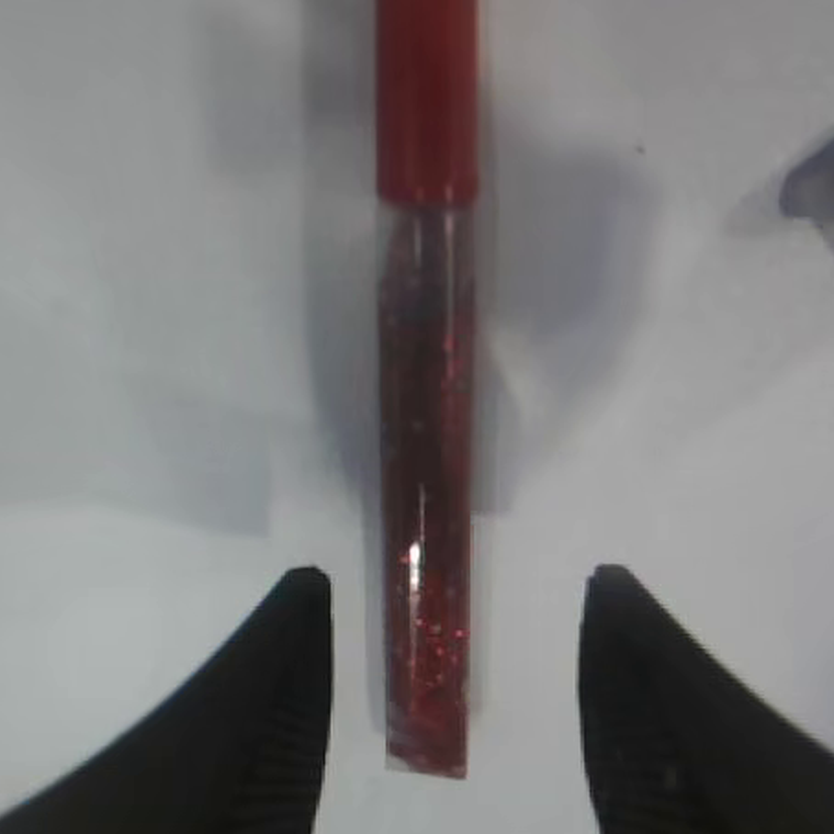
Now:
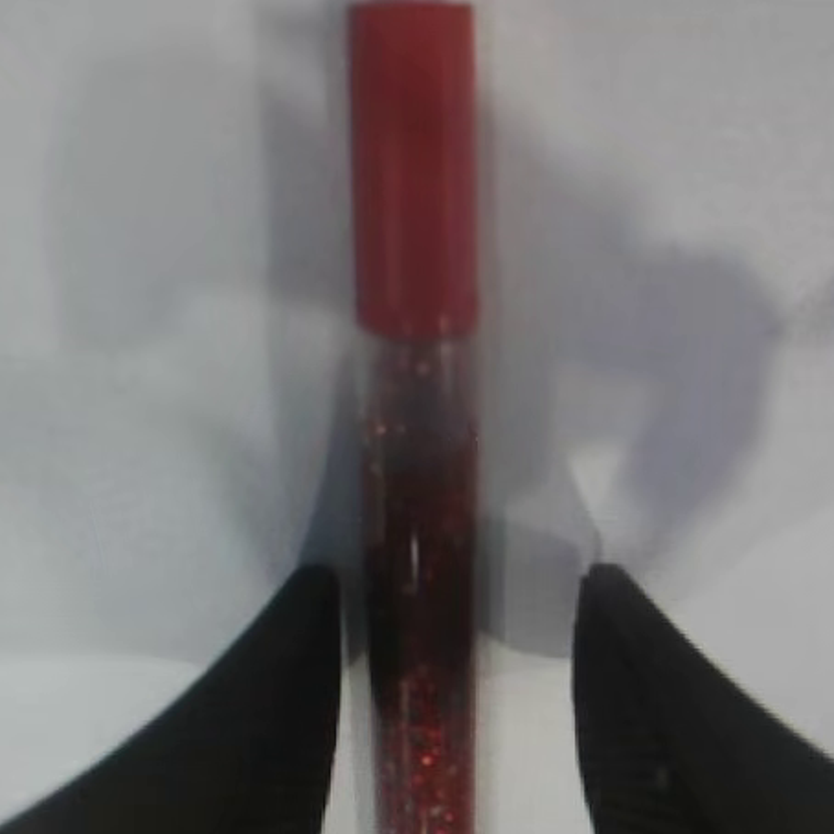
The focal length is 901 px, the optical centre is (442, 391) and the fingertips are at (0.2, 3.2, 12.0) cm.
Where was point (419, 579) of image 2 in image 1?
[427, 419]
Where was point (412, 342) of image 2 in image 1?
[423, 212]
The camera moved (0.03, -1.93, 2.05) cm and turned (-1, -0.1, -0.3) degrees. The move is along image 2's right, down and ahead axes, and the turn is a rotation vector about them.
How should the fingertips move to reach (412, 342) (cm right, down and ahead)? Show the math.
Same point in image 1: (423, 212)
Lens distortion: small
Corrected for the turn = (423, 212) rotated by (1, 0.1, 0.3) degrees = (425, 196)
Parallax in y = 196 − 342 = -146 px
Pixels from centre = 196 − 391 = -195 px
Depth = (focal length × move down − pixels from centre × move ahead) ÷ parallax = (901 × (-1.93) − (-195) × 2.05) ÷ (-146) = (-1738.93 − (-399.75)) ÷ (-146) = -1339.18 ÷ (-146) = 9.2 cm
Right of the camera = (x − centre x) × depth ÷ focal length = (412 − 442) × 9.2 ÷ 901 = -0.3 cm
Down from the camera = (y − centre y) × depth ÷ focal length = (342 − 391) × 9.2 ÷ 901 = -0.5 cm
From the fingertips = (right, down, depth) − fingertips = (-0.3, -0.5, 9.2) − (0.2, 3.2, 12.0) = (-0.5, -3.7, -2.8) cm
Between the fingers? no
